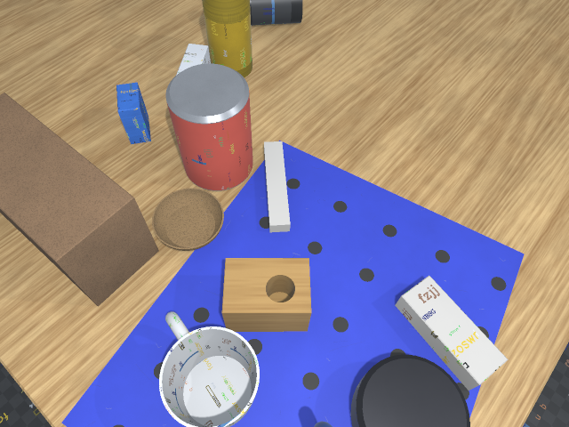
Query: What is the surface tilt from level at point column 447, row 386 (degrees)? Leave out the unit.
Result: 1
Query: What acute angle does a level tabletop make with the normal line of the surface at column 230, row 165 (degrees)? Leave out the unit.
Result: 0
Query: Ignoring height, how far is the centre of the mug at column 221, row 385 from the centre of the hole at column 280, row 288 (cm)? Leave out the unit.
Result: 8.7
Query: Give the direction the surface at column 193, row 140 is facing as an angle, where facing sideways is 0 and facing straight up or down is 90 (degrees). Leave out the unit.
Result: 0
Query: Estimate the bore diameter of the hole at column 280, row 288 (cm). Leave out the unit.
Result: 2.4
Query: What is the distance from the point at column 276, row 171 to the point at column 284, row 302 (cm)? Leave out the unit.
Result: 14.3
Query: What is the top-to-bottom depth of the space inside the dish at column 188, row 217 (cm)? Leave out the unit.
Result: 1.6
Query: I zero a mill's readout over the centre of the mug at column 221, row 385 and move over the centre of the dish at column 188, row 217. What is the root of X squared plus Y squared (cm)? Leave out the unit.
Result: 16.0
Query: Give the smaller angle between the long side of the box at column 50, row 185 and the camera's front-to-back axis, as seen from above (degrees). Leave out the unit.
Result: 53
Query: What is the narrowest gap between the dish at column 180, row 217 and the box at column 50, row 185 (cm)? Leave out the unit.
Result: 0.4
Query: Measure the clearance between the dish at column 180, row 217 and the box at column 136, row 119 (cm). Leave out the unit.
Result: 9.0
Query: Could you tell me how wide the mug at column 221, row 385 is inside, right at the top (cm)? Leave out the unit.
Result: 6.6
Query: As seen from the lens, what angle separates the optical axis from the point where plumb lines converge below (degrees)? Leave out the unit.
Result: 31
